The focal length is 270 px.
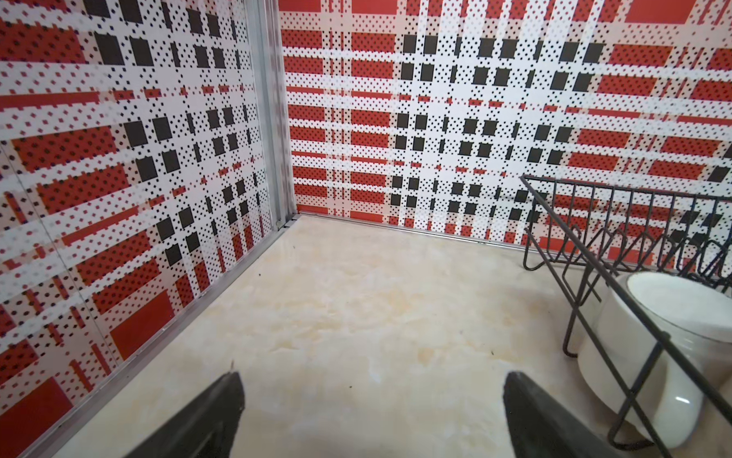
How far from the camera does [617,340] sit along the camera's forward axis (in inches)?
7.59

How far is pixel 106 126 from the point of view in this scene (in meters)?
0.259

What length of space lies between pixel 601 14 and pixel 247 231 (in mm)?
591

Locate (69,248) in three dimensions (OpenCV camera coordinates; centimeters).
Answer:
(-25.6, 1.6, 24.4)

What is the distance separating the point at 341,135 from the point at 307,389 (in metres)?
0.384

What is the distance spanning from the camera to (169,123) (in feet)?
1.047

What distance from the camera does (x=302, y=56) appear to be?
1.479 ft

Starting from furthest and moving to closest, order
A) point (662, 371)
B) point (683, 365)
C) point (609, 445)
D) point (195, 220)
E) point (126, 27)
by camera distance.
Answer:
1. point (195, 220)
2. point (126, 27)
3. point (609, 445)
4. point (662, 371)
5. point (683, 365)

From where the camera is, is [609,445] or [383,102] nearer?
[609,445]

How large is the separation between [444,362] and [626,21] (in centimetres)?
45.9

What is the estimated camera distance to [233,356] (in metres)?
0.264

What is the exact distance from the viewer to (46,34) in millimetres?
213

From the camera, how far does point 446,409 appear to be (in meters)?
0.227

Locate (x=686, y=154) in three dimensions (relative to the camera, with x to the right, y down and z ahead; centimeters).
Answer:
(47.5, -10.3, 39.6)

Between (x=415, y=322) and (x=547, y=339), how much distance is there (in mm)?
143

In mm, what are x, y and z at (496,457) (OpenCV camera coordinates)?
(97, 157, 199)

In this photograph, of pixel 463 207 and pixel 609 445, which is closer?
pixel 609 445

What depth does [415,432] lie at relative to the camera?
0.696 ft

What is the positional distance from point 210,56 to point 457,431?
0.471 metres

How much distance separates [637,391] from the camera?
0.560 ft

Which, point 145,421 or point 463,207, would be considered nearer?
point 145,421

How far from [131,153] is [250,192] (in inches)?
7.87

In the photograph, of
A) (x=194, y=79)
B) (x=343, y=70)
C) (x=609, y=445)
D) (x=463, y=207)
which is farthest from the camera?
(x=463, y=207)
